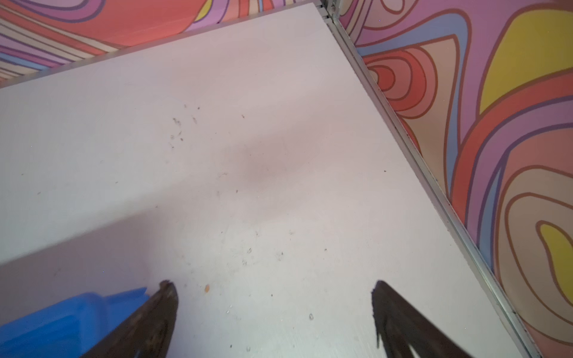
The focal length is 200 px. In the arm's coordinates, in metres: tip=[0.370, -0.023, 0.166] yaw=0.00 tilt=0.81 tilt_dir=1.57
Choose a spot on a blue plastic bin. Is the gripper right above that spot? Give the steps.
Blue plastic bin: at (60, 331)
Spot straight below the gripper: (273, 269)
Offset right in the picture ≈ -0.163 m
Offset up in the picture ≈ -0.036 m
Picture right, in the arm's axes = (cos(yaw), sin(yaw)) = (cos(0.00), sin(0.00)) = (1.000, 0.000)
Picture up, in the arm's axes = (-sin(yaw), cos(yaw)) = (0.000, 1.000)
Move = offset right · picture right + offset up · picture up = -0.163 · (1.000, 0.000) + (-0.036) · (0.000, 1.000) = (-0.163, -0.036) m
Goal = tip + move = (0.370, -0.023) + (-0.163, -0.036) = (0.207, -0.059) m
Length of the move = √((-0.163)² + (-0.036)²) = 0.167 m
Lined up (within 0.02 m)? 0.167 ≥ 0.02, so no
